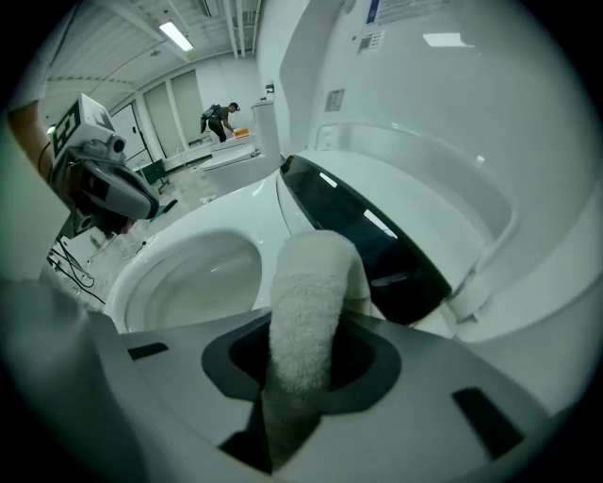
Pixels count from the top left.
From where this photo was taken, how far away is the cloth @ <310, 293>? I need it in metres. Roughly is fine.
I'd say 0.07 m.
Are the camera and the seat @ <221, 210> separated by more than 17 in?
No.
